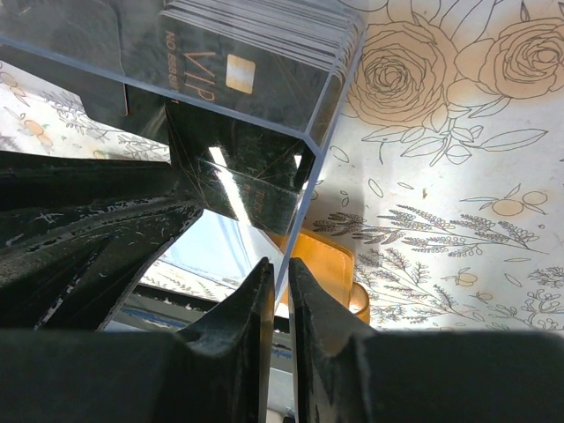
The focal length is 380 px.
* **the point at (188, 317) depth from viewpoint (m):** 0.41
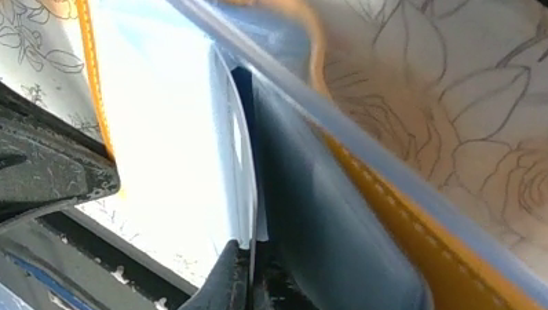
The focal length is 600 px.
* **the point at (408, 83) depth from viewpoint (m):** 0.12
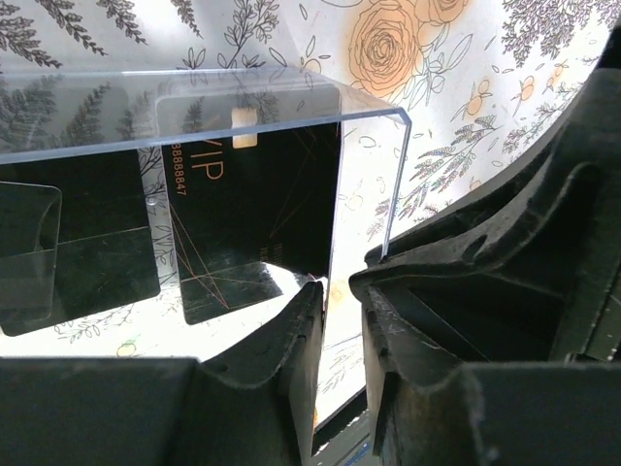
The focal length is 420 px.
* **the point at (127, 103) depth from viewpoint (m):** 0.11
